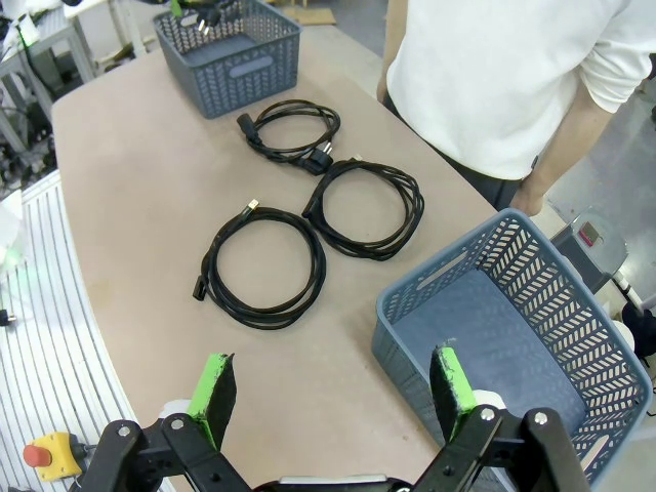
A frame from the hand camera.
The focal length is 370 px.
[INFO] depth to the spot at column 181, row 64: 553 mm
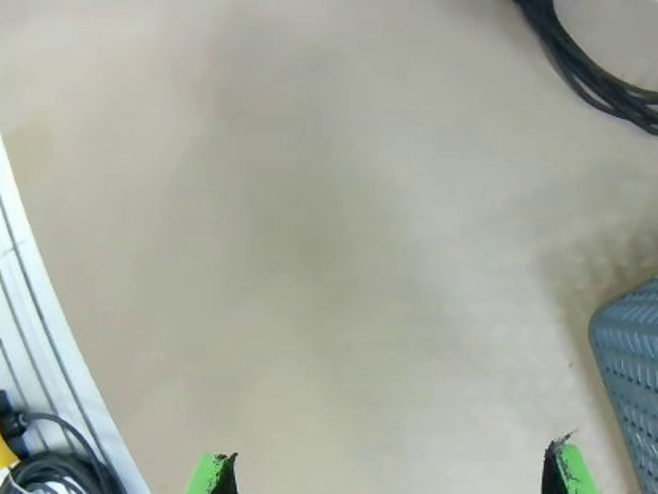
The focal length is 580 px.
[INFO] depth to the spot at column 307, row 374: 334 mm
